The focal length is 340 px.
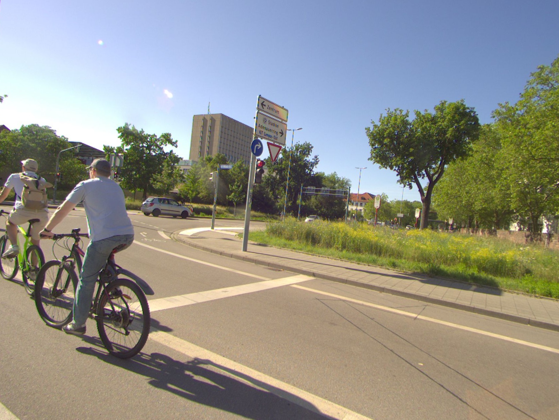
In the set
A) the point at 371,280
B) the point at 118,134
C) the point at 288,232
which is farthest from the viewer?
the point at 118,134

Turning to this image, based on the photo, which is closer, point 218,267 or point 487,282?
point 218,267

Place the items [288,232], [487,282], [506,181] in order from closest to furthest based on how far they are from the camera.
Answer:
[487,282]
[288,232]
[506,181]

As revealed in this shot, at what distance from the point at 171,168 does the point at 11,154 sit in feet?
67.9

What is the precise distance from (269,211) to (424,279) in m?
68.9

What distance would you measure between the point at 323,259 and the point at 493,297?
530cm

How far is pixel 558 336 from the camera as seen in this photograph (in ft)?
20.8

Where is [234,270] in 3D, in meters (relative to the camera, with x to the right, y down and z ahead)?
(-1.18, 1.54, 9.03)

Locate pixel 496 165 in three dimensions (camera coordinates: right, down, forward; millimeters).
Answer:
(20889, -4113, 33075)

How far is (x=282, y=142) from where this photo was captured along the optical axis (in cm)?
1292

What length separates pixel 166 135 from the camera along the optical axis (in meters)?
55.3

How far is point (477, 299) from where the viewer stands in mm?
8295

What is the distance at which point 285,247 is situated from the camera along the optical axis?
544 inches

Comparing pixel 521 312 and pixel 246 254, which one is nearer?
pixel 521 312

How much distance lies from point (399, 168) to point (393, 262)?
1787 cm

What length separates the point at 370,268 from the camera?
36.8ft

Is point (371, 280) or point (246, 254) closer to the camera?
point (371, 280)

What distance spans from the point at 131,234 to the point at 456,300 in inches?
298

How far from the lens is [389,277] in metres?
10.1

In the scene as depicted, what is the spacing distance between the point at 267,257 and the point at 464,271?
640 cm

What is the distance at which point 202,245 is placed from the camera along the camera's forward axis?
499 inches

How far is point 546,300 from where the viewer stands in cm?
896

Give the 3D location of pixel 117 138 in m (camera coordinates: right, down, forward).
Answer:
(-24.10, -10.26, 51.87)
